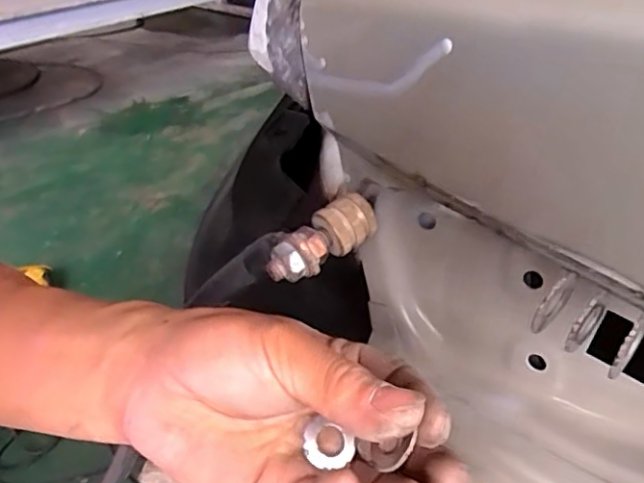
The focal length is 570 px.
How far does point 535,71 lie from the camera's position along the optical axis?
159 millimetres

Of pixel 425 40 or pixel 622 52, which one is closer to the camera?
pixel 622 52

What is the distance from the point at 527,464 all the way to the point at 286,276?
13.0 centimetres

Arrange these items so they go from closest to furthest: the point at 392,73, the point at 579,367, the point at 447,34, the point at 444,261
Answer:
1. the point at 447,34
2. the point at 392,73
3. the point at 579,367
4. the point at 444,261

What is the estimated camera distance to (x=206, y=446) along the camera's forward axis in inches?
8.77

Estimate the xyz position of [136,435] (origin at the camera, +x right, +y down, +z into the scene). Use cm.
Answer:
(-7.5, 7.8, 23.0)

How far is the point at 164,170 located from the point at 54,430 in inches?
91.52

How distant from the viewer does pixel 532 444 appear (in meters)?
0.250

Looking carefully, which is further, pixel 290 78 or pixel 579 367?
pixel 290 78

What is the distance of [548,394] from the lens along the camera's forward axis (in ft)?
0.844

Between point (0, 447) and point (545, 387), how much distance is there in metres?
1.426

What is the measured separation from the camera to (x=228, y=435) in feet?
0.745

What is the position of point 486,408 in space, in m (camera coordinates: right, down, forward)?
(0.077, 0.078, 0.267)

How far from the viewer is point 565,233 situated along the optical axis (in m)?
0.180

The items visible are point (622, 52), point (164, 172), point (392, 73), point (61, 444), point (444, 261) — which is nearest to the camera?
point (622, 52)

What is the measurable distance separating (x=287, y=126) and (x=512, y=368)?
1.086ft

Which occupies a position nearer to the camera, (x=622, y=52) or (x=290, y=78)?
(x=622, y=52)

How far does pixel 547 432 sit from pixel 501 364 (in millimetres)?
36

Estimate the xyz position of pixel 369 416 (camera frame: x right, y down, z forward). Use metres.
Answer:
(0.016, 0.059, 0.193)

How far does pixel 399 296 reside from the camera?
28.8 cm

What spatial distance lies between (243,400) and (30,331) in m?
0.124

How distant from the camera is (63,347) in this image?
0.857 feet

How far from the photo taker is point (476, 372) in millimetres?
277
